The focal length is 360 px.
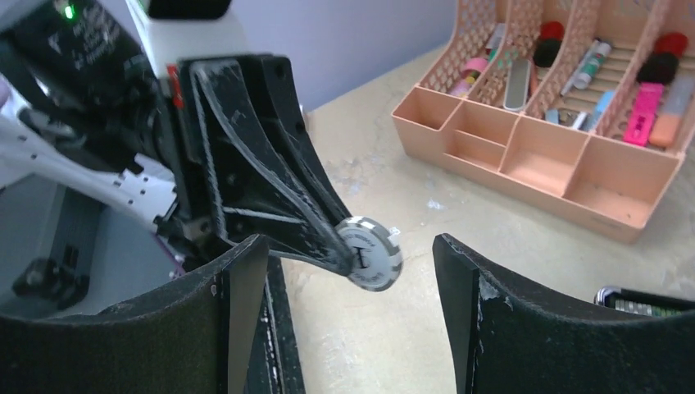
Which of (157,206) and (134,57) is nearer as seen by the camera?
(134,57)

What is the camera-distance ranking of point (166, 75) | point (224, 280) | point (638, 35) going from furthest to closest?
1. point (638, 35)
2. point (166, 75)
3. point (224, 280)

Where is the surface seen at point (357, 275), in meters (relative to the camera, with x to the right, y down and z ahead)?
(0.002, 0.039, 0.190)

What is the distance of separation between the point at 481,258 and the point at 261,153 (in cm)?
11.8

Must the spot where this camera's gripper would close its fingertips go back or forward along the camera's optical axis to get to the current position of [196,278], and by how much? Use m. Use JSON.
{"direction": "back", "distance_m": 0.055}

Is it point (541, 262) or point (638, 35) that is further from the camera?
point (638, 35)

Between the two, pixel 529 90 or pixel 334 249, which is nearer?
pixel 334 249

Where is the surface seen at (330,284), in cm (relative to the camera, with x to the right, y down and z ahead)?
(-3.3, 11.5, 50.4)

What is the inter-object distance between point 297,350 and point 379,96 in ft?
1.526

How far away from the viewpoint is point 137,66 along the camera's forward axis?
214 millimetres

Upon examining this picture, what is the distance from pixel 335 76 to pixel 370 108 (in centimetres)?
11.1

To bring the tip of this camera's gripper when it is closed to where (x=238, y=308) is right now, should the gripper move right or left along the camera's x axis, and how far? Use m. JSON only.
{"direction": "left", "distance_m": 0.034}

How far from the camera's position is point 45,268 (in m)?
0.590

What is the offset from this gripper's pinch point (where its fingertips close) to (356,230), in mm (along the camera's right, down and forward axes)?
(3, -2, 28)

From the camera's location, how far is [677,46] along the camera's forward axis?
1.569ft

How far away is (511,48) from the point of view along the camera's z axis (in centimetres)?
53.5

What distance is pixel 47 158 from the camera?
0.404 meters

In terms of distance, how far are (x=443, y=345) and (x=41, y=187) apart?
833 millimetres

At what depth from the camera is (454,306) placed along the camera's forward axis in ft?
0.387

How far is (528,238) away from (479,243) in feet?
0.191

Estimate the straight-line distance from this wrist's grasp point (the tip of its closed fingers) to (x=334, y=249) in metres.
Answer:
0.035

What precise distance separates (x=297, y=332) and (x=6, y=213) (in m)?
0.687

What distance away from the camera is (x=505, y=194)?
483 mm

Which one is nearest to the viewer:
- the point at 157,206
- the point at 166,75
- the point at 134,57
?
the point at 166,75

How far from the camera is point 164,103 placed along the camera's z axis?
177 millimetres

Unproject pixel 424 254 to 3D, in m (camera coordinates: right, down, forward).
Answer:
(0.094, 0.069, 0.480)

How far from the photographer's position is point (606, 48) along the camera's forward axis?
528mm
